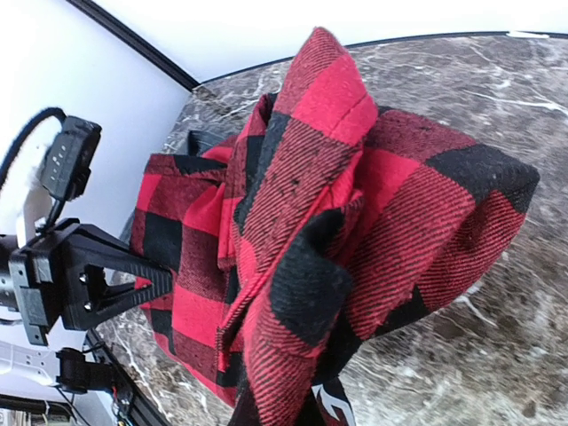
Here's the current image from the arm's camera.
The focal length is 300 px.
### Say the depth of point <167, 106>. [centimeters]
I'd say 78.7 centimeters.

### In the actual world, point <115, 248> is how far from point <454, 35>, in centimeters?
That's roughly 51.0 centimeters.

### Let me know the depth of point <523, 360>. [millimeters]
Roughly 191 millimeters from the viewpoint.

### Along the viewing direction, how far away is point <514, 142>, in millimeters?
The camera is 263 millimeters from point <514, 142>.

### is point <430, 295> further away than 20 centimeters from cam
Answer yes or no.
no

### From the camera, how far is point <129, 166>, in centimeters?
Close to 72.9 centimeters.

